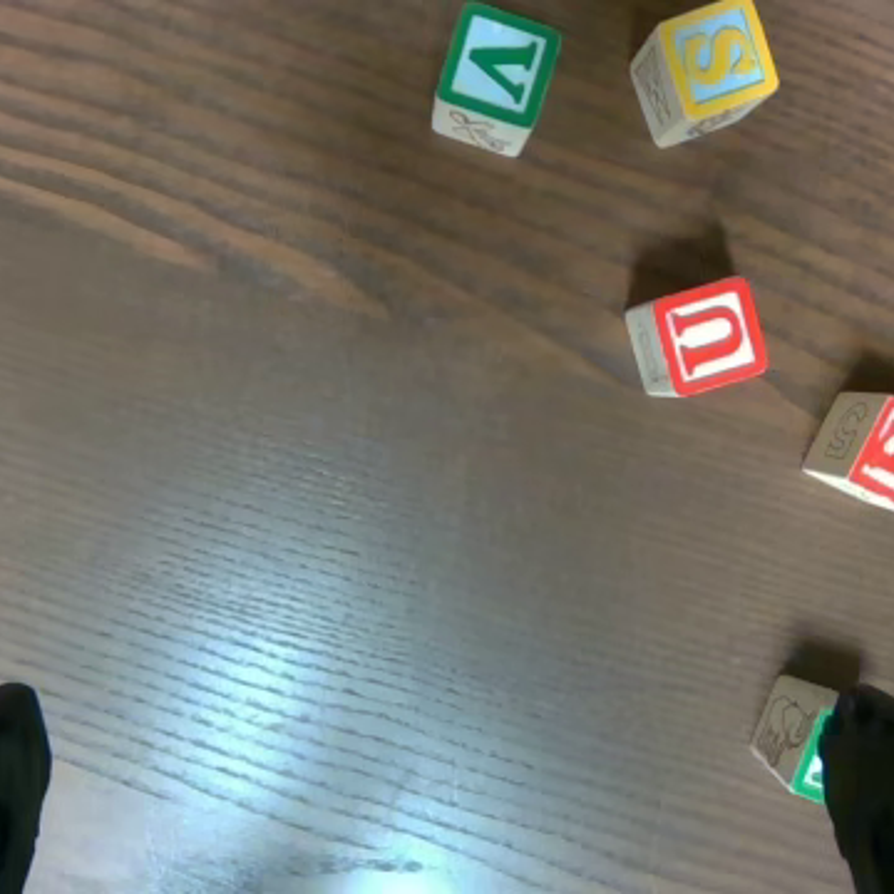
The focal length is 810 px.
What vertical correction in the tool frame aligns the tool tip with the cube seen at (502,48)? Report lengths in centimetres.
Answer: Up: 7.4 cm
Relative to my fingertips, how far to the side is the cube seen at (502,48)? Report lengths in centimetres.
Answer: Right: 2.2 cm
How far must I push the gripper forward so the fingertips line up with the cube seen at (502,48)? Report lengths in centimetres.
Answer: ~18.8 cm
